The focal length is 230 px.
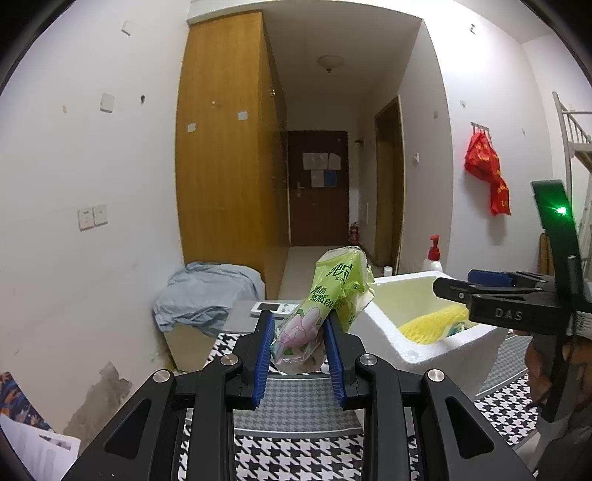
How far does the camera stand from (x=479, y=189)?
117.8 cm

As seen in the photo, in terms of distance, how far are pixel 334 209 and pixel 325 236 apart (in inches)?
19.60

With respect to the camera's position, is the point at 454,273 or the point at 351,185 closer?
the point at 454,273

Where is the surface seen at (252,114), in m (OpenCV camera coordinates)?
(-0.286, -0.901, 1.205)

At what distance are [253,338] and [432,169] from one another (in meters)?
1.838

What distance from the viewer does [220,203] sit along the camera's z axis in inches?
54.32

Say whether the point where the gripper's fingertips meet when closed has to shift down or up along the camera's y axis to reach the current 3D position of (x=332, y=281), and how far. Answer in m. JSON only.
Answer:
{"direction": "up", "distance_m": 0.023}

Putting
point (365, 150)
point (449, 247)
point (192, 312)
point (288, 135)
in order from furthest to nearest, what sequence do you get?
point (288, 135), point (365, 150), point (449, 247), point (192, 312)

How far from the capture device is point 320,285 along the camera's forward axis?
0.374 ft

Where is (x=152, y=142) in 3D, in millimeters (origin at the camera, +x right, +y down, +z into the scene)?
(-841, -671, 1002)

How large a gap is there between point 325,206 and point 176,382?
395.2cm

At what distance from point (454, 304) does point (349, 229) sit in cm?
381.9

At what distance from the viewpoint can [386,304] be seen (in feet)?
1.014

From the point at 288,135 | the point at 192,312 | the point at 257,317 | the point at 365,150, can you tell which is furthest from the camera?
the point at 288,135

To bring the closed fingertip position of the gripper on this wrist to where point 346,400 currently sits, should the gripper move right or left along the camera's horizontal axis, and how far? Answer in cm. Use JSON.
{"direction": "right", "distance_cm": 1.7}

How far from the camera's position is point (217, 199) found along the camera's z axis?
54.01 inches

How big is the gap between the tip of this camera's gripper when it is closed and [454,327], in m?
0.197

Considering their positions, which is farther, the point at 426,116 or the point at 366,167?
the point at 366,167

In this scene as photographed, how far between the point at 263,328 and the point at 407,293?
10.81 inches

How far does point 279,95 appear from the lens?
7.497 feet

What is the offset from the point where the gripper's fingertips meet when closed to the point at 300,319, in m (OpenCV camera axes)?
(0.002, -0.005, -0.025)

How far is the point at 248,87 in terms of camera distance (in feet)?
3.754

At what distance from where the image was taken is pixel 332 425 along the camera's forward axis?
0.794 feet

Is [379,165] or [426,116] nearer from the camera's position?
[426,116]

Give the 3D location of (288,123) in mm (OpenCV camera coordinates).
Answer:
(-155, -2335, 3458)

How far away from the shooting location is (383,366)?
0.072 meters

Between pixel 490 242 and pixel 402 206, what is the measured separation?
1.009 metres
